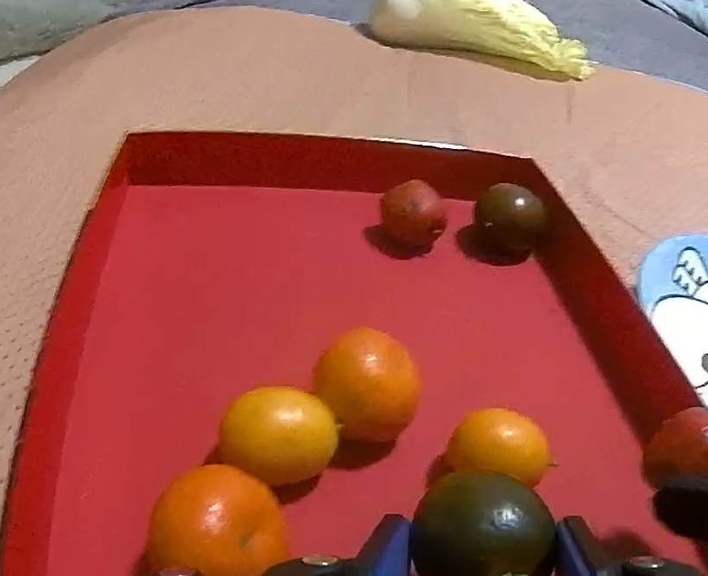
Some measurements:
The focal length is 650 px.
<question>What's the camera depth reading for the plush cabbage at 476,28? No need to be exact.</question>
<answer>The plush cabbage at 476,28 sits about 57 centimeters away.</answer>
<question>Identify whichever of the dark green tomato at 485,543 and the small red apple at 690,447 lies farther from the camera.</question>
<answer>The farther one is the small red apple.</answer>
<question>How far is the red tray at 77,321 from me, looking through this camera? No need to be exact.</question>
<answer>24 centimeters, roughly.</answer>
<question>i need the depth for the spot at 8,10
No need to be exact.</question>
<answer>82 centimeters or so.</answer>
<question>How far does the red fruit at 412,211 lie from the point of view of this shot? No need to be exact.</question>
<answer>32 centimeters, roughly.</answer>
